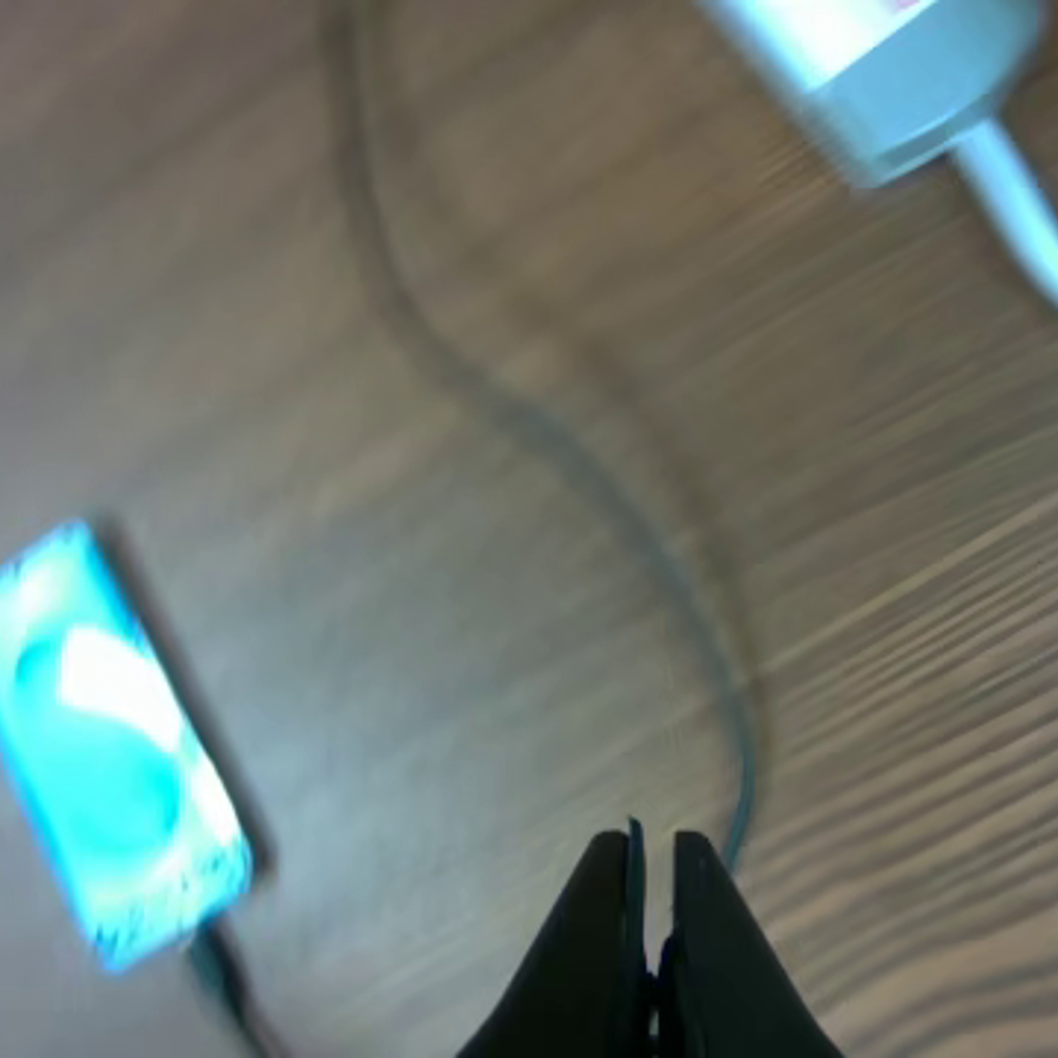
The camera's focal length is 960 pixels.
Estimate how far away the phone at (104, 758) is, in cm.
35.1
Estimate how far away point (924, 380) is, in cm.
30.3
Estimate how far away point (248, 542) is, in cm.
34.0
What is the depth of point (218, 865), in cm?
32.7
